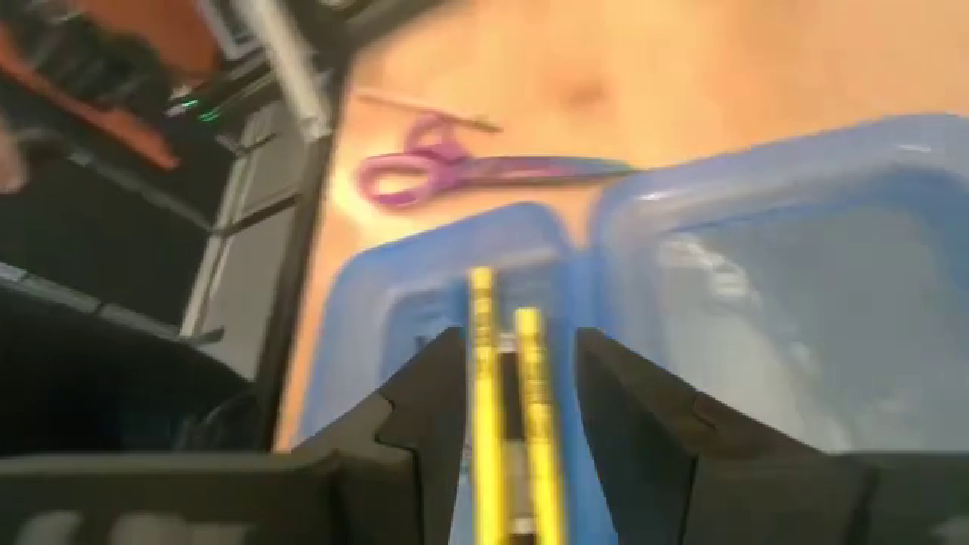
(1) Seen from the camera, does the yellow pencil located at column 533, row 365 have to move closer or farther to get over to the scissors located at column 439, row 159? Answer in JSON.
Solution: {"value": "farther"}
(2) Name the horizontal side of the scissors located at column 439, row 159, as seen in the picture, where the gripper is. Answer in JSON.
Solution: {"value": "right"}
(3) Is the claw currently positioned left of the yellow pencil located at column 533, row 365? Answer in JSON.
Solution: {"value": true}
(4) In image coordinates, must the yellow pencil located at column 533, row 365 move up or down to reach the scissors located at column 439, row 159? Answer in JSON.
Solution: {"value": "up"}
